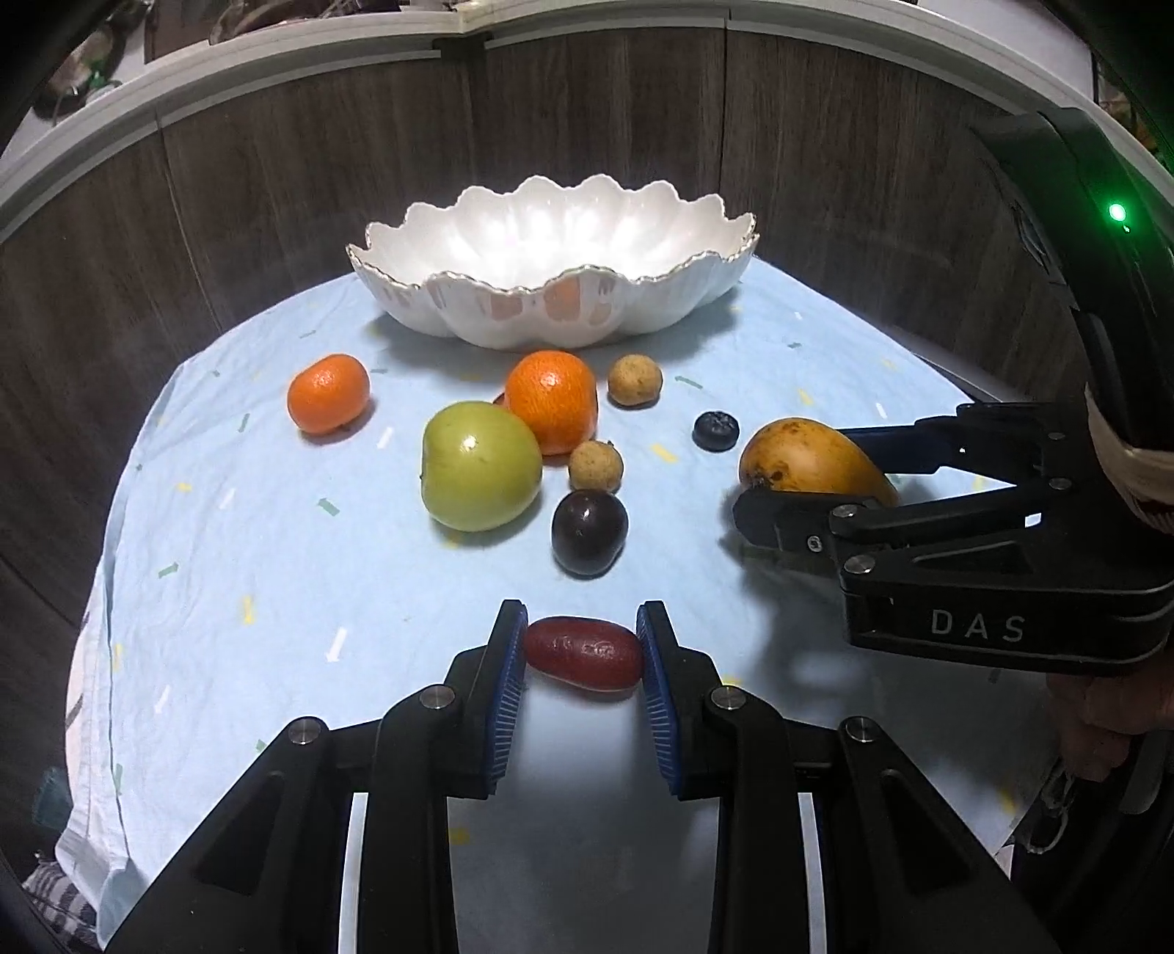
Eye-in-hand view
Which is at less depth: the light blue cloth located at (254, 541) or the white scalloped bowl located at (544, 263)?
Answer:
Looking at the light blue cloth located at (254, 541) and the white scalloped bowl located at (544, 263), the camera sits closer to the light blue cloth.
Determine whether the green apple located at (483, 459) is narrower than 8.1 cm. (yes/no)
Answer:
Yes
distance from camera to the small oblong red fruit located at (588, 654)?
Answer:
The small oblong red fruit located at (588, 654) lies at roughly 0.108 m from the camera.
